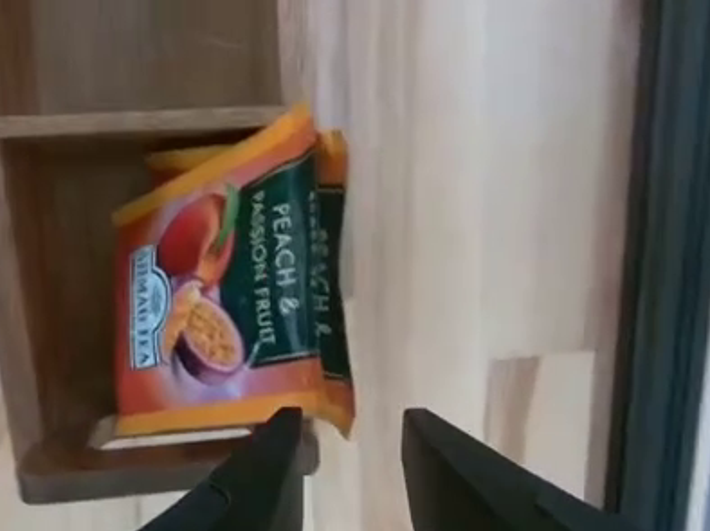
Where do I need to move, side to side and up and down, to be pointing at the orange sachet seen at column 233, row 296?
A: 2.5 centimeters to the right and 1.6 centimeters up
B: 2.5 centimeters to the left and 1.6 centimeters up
B
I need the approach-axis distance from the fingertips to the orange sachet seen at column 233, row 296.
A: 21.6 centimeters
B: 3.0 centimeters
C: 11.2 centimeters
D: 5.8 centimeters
B
